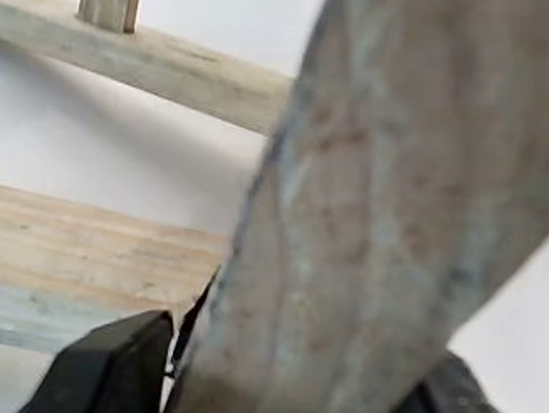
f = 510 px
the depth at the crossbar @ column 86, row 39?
It's 10.1 in away.
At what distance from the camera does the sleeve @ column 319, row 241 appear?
I can't spot any sleeve.
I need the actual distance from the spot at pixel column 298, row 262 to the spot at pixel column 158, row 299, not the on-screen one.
approx 2.0 in
